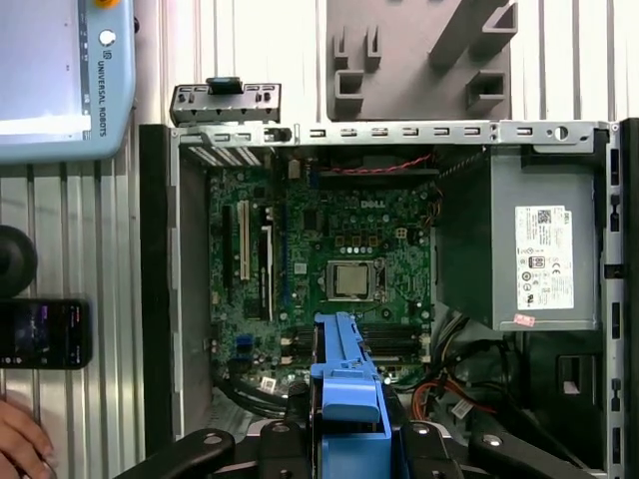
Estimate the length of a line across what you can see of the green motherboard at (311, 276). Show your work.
Physical span ≈ 24.3 cm
Edge pixels: (211, 276), (430, 276)
Span in pixels = 430 - 211 = 219 px
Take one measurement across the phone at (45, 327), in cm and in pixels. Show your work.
Physical span ≈ 7.9 cm
Edge pixels: (45, 299), (45, 368)
Span in pixels = 368 - 299 = 69 px
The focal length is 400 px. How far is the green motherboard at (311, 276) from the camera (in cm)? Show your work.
Depth = focal length × physical span / span in pixels = 400 × 24.3 / 219 = 44.4 cm
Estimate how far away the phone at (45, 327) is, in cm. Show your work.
Depth = focal length × physical span / span in pixels = 400 × 7.9 / 69 = 45.8 cm
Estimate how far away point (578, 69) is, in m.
0.450
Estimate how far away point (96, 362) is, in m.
0.457
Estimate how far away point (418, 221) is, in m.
0.436
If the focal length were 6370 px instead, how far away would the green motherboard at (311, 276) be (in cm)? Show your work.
Depth = focal length × physical span / span in pixels = 6370 × 24.3 / 219 = 706.8 cm
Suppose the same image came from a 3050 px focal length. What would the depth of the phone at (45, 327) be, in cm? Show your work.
Depth = focal length × physical span / span in pixels = 3050 × 7.9 / 69 = 349.2 cm
